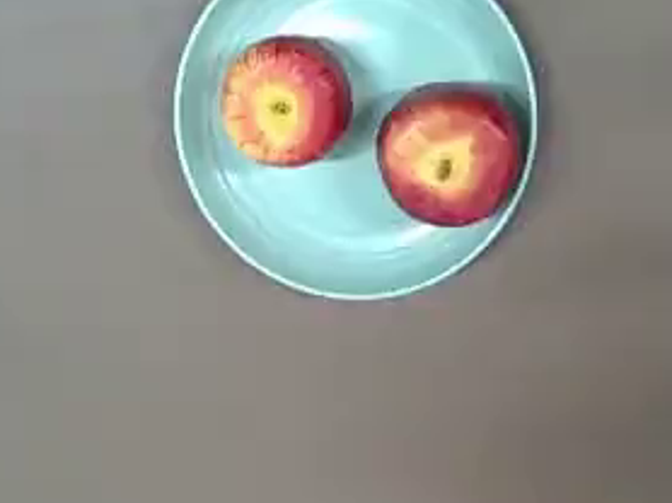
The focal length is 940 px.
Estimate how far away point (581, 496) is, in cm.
59.9
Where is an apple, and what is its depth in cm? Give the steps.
Pixel: (284, 85)
Endpoints: (287, 37), (287, 165)
Span in the image = 165 - 37 = 128 px
True span ≈ 6.4 cm
Depth = focal length × true span / span in the image = 940 × 6.4 / 128 = 47.0 cm
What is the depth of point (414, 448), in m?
0.60
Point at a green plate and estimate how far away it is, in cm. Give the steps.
Pixel: (407, 20)
Endpoints: (175, 116), (535, 116)
Span in the image = 535 - 175 = 360 px
True span ≈ 20.0 cm
Depth = focal length × true span / span in the image = 940 × 20.0 / 360 = 52.2 cm
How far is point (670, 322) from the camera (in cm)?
56.4
